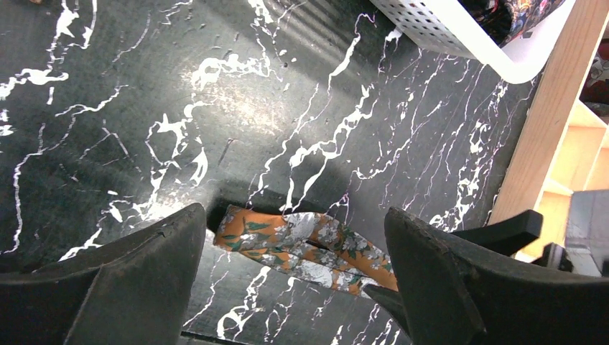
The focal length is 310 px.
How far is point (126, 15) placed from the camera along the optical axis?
0.686 ft

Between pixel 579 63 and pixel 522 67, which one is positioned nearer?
pixel 522 67

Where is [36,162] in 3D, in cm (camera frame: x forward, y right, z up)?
(20.3, -17.4, 0.9)

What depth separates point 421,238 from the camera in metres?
0.10

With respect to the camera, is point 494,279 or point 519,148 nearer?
point 494,279

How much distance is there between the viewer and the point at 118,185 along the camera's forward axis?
0.747 feet

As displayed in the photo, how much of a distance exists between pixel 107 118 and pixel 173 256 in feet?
0.51

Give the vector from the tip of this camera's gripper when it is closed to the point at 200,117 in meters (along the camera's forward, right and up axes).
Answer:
(0.094, -0.075, 0.063)

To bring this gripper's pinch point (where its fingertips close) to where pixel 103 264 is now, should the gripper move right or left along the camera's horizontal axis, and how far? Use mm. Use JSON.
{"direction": "left", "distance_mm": 46}

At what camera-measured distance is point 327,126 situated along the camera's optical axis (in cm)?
29.7

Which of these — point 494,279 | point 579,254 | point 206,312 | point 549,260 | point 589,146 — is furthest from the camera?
point 589,146

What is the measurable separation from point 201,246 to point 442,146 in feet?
1.06

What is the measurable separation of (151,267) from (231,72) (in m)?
0.19

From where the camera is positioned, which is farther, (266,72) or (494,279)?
(266,72)

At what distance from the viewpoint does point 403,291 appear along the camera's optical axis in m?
0.12

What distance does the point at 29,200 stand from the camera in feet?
0.68

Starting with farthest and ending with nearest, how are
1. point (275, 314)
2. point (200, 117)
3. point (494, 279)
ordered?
point (275, 314), point (200, 117), point (494, 279)

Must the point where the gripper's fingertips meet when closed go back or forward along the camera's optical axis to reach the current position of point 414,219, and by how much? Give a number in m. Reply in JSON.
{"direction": "back", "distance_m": 0.031}

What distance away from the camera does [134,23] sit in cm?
21.2

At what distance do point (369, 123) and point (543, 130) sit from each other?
0.28 metres

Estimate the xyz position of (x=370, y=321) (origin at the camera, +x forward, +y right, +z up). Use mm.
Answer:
(378, 88, -179)

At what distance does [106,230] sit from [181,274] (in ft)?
0.49

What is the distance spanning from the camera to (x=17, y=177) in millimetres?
201

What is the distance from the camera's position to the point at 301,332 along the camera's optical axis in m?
0.33

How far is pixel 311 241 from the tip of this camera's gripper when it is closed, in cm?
16.1

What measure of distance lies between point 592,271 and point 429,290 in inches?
4.05

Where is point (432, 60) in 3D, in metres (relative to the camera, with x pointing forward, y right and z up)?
(0.339, 0.147, 0.126)
